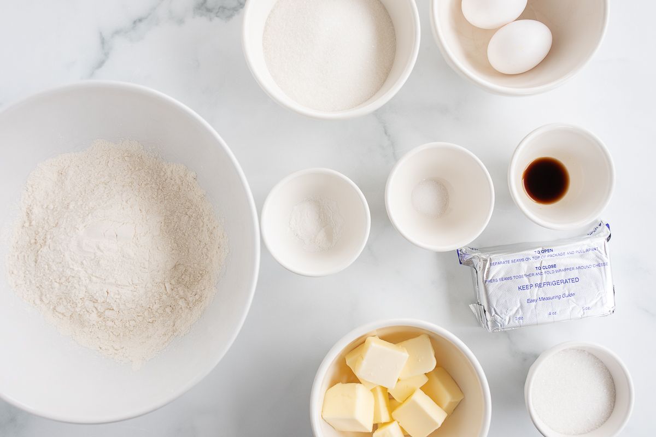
the white powder in bowl at (117, 249) width, estimated: 165 mm
the small white bowl at (301, 193) width: 87 mm
the bowl of vanilla extract at (561, 177) range from camera: 525 mm
the bowl of vanilla extract at (561, 177) width: 88 mm
the white powder in bowl at (117, 249) depth: 451 mm
the white egg at (519, 46) width estimate: 40 mm
camera-to-white egg at (519, 46) distance: 482 mm
the cream cheese package length estimate: 114 mm
